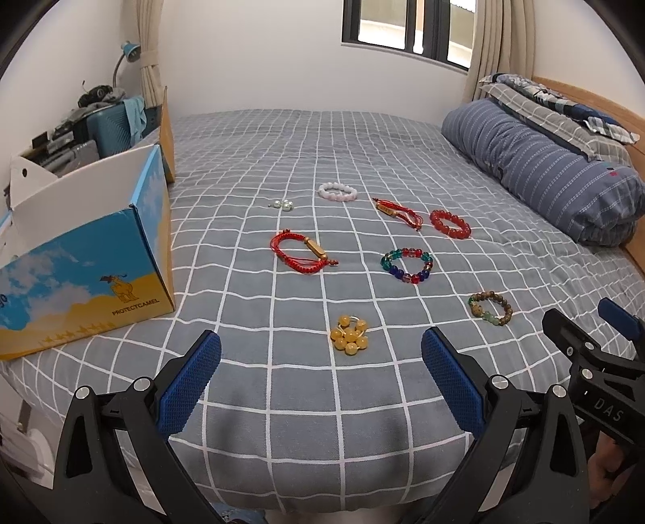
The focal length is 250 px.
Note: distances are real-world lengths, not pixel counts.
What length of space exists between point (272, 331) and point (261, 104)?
123.0cm

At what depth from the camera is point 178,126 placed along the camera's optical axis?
3.034 feet

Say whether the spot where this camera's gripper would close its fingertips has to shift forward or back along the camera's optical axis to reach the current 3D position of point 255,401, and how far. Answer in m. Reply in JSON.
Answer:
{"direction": "forward", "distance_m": 0.022}

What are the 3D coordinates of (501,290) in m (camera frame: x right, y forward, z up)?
(0.234, 0.256, -0.033)

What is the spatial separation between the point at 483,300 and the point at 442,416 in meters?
0.158

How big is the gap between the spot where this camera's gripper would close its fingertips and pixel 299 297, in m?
0.105

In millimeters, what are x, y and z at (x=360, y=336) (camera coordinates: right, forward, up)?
(33, 195, -59)

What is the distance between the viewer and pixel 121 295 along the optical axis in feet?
0.548

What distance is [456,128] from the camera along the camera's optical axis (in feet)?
2.738

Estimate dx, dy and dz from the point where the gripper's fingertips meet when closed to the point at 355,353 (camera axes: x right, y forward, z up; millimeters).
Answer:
(28, 56, -36)

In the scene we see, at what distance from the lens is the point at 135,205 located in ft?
0.454

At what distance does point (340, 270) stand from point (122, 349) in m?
0.236

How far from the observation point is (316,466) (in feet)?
0.398

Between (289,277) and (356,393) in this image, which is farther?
(289,277)

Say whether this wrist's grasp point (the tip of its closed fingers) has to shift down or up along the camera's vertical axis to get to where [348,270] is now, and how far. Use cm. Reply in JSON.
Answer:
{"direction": "up", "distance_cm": 2.8}

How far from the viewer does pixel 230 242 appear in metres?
0.290

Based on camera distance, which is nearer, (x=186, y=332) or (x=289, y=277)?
(x=186, y=332)

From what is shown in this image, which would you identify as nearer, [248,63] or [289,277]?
[289,277]

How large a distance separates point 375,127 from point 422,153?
0.268m

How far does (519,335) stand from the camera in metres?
0.197

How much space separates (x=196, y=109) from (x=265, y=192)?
1093mm

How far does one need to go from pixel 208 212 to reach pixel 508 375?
1.419ft

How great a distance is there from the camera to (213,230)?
0.308 metres

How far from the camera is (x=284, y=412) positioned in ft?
0.485

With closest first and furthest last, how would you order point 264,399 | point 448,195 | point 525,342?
1. point 264,399
2. point 525,342
3. point 448,195

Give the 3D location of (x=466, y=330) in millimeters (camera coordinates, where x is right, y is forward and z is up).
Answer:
(142, 204, -64)

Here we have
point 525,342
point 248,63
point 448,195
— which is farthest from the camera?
point 248,63
